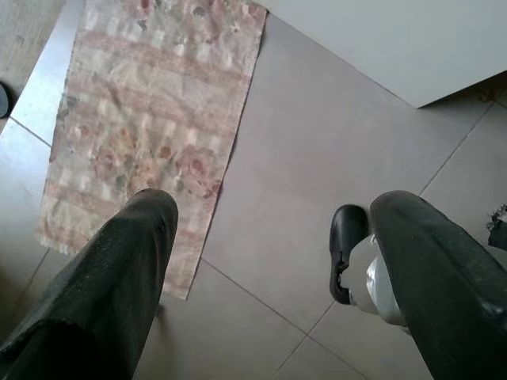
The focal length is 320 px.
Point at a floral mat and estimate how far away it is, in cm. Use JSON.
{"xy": [151, 111], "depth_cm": 65.5}
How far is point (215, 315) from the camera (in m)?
0.690
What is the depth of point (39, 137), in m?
0.695
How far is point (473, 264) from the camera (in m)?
0.062
